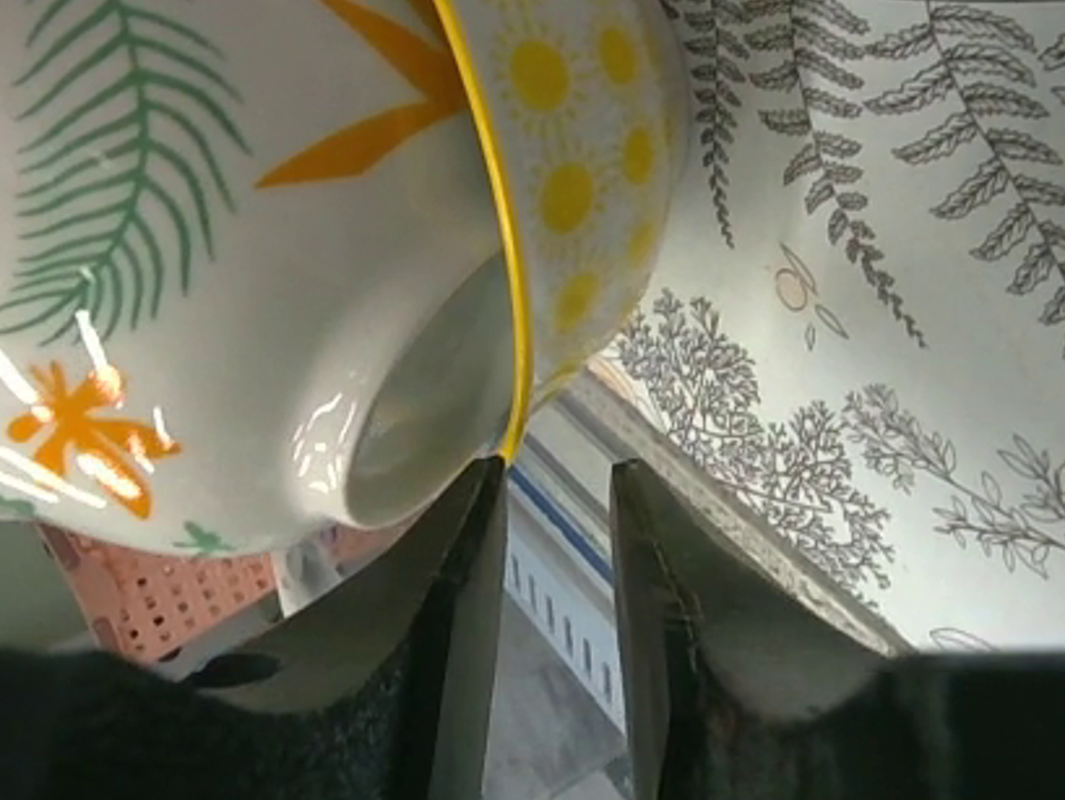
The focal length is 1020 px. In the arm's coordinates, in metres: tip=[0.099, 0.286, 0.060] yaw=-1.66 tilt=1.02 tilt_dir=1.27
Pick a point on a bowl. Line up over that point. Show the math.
Bowl: pixel (157, 274)
Going straight down, the gripper lands at: (828, 354)
Gap right in the image ≈ -0.015 m
Gap up in the image ≈ 0.043 m
Image right, in the arm's axes = (cos(yaw), sin(yaw)) = (cos(-1.66), sin(-1.66)) = (-0.089, -0.996)
Image up, in the arm's axes = (-sin(yaw), cos(yaw)) = (0.996, -0.089)
Move = gap right × image right + gap up × image up = -0.015 × (-0.089, -0.996) + 0.043 × (0.996, -0.089) = (0.044, 0.011) m
New position = tip + move = (0.099, 0.286) + (0.044, 0.011) = (0.143, 0.297) m
Length of the move = √(0.044² + 0.011²) = 0.045 m
Already lined up (within 0.02 m)? 0.045 ≥ 0.02, so no
